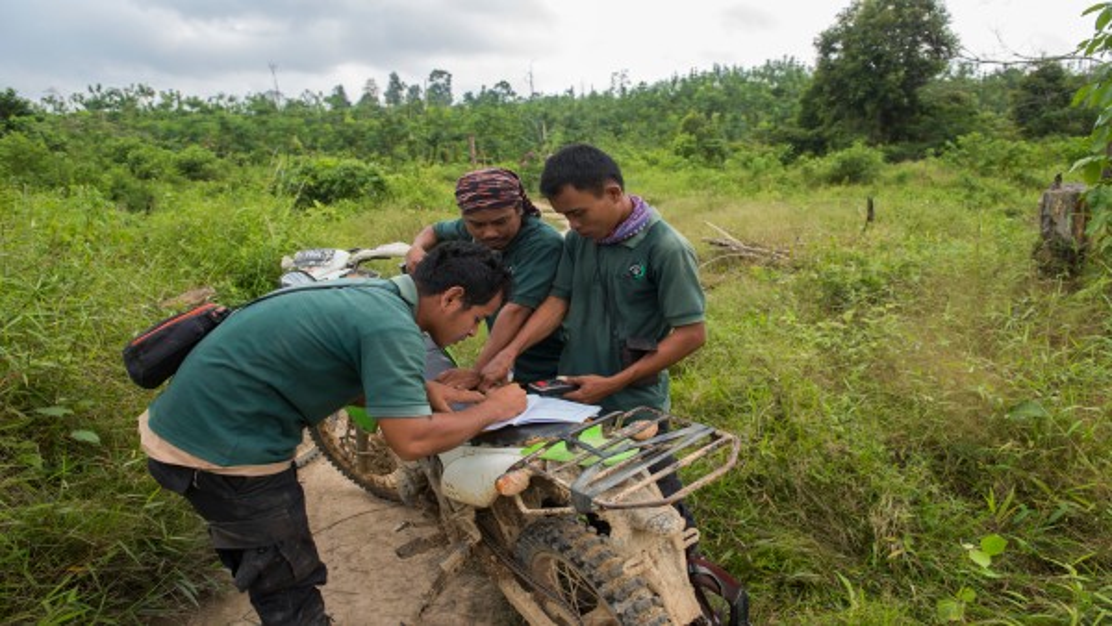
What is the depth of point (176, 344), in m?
1.95
